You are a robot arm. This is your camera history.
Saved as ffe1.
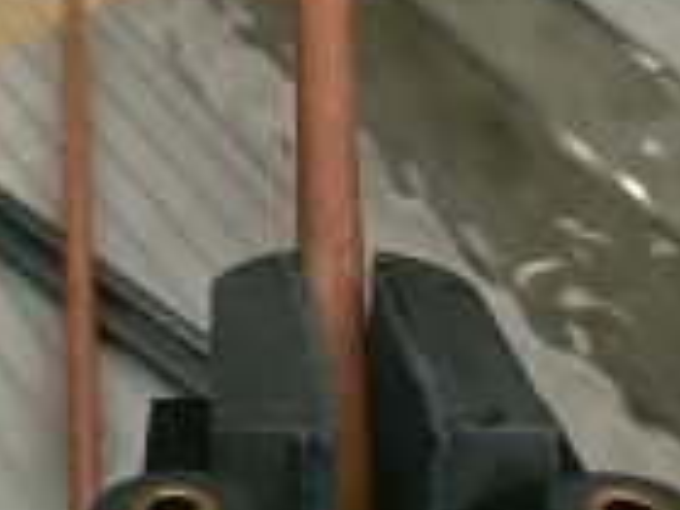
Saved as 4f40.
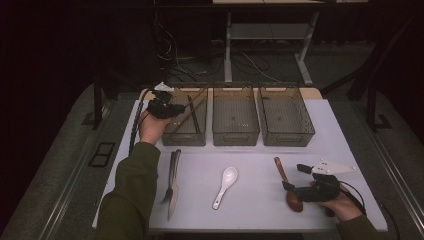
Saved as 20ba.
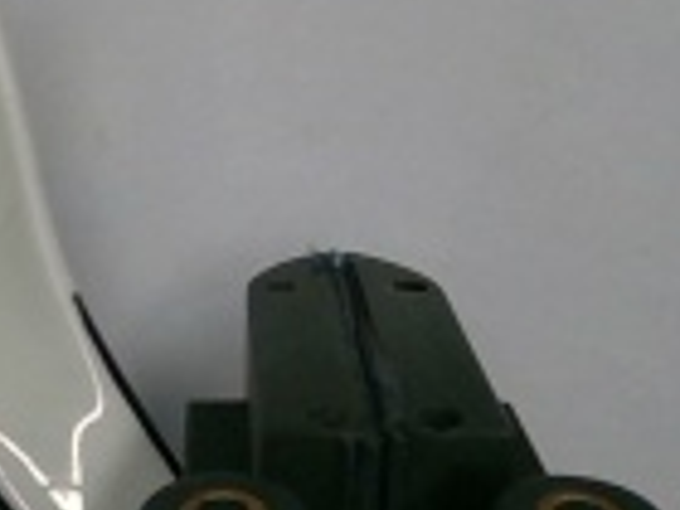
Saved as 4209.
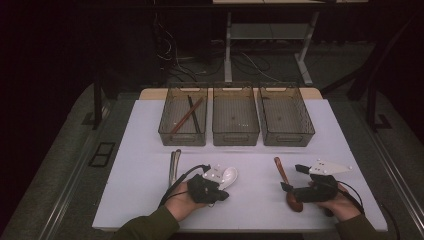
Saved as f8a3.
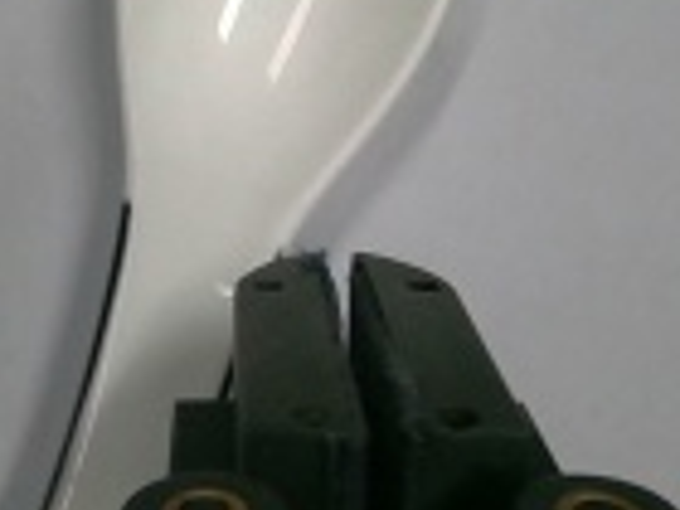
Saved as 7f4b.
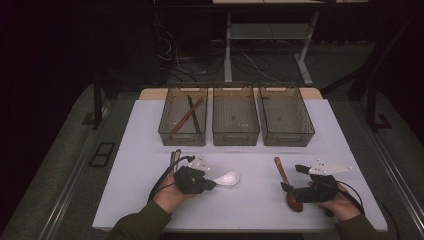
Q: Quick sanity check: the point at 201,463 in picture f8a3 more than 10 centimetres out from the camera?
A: no
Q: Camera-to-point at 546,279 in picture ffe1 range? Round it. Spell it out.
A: twenty centimetres
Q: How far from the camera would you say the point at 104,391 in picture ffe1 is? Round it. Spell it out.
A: twenty-two centimetres
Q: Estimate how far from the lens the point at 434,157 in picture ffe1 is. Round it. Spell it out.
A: twenty-one centimetres
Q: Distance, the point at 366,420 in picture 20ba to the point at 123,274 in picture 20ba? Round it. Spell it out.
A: five centimetres
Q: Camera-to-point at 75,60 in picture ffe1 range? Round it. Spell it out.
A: twenty-six centimetres
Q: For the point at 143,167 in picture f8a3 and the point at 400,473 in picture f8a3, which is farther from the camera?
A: the point at 143,167 in picture f8a3
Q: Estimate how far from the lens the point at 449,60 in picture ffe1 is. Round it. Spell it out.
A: nineteen centimetres
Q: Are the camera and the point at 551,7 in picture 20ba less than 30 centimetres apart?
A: yes
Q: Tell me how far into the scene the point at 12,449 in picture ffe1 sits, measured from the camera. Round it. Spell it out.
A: twenty-one centimetres
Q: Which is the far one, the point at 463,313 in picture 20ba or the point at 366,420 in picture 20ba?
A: the point at 463,313 in picture 20ba
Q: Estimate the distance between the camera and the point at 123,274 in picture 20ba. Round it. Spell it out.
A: twelve centimetres
